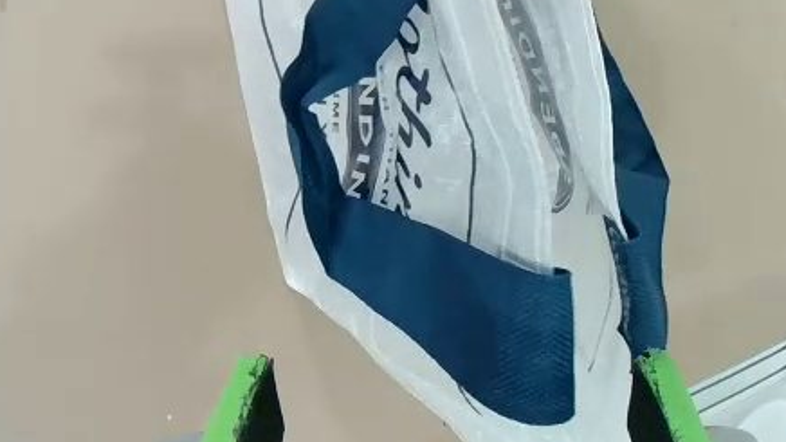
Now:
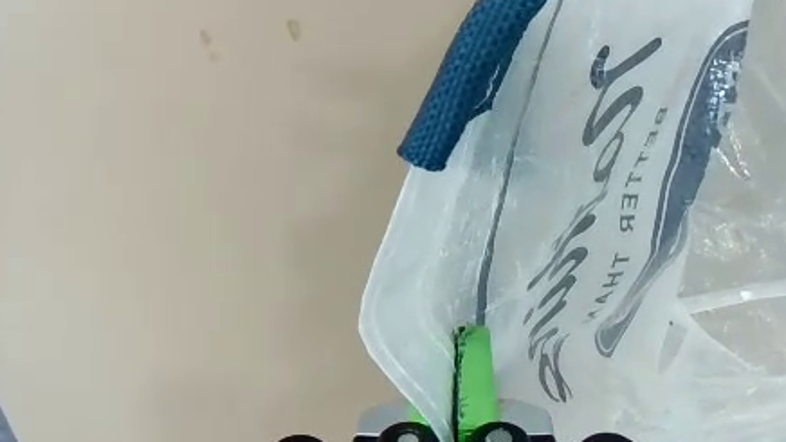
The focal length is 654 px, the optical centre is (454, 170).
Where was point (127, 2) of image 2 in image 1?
out of view
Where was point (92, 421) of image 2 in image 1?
out of view
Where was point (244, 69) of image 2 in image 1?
out of view
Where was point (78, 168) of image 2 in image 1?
out of view
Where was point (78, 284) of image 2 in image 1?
out of view
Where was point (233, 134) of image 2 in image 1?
out of view
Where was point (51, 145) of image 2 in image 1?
out of view
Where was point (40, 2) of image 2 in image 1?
out of view
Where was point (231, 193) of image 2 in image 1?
out of view
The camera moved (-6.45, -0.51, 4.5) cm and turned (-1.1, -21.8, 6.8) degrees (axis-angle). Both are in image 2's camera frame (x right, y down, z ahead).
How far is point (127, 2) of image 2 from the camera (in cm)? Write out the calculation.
Same point in image 1: out of view, so can't triangulate
Estimated depth ≈ 37.0 cm
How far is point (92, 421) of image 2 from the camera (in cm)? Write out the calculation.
Same point in image 1: out of view, so can't triangulate
Estimated depth ≈ 40.4 cm
